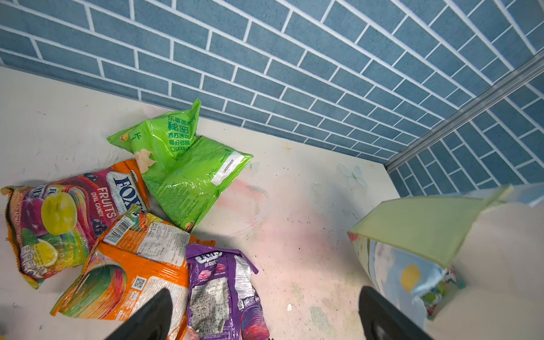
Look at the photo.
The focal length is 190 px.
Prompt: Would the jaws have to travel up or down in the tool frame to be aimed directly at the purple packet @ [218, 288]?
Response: It's down.

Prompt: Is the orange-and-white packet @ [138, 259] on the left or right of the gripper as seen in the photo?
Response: left

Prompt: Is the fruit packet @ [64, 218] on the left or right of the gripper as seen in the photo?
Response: left

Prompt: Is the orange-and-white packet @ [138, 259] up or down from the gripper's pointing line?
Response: Move down.

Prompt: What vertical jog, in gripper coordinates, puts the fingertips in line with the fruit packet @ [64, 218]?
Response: Shift 5.1 cm down.

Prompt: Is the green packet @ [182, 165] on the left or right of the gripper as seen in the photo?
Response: left

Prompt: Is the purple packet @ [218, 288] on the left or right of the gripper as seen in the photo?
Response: left

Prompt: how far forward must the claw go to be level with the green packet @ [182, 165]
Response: I'd say 21.4 cm.

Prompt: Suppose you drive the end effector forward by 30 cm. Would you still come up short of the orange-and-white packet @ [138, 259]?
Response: No.

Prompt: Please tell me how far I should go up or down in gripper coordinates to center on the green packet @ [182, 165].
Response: Move the gripper 2.4 cm down.

